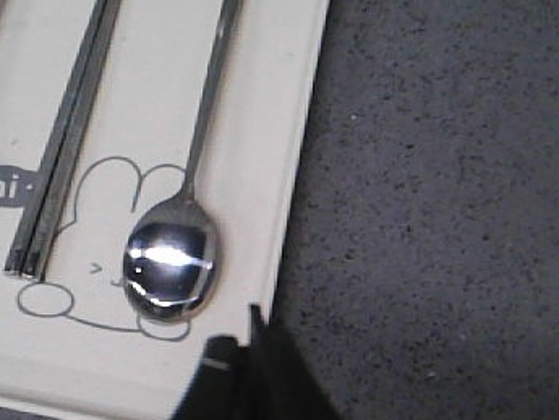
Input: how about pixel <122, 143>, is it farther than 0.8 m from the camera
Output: No.
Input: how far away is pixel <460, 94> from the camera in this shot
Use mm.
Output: Relative to the camera, pixel <460, 94> sits at a depth of 348 mm.
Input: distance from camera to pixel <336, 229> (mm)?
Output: Pixel <336, 229> appears at a camera distance of 323 mm.
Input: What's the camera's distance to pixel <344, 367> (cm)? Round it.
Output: The range from the camera to pixel <344, 367> is 30 cm.
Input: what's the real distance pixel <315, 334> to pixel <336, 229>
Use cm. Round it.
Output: The real-world distance between pixel <315, 334> and pixel <336, 229> is approximately 4 cm.
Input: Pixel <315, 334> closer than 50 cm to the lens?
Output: Yes.
